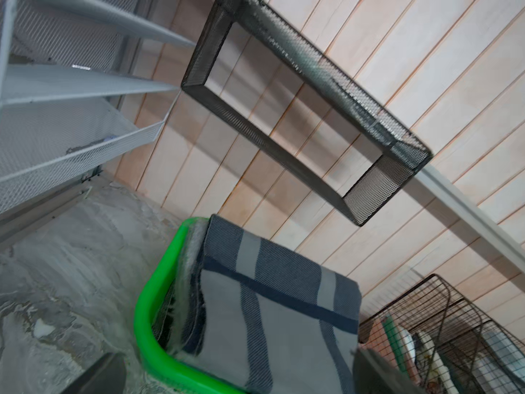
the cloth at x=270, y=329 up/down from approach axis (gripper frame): down by 6.0 inches
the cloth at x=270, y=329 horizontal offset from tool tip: right by 1.5 inches
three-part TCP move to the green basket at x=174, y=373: left by 2.5 inches, down by 5.5 inches, forward by 3.3 inches
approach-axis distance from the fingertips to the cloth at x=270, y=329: 5.6 inches
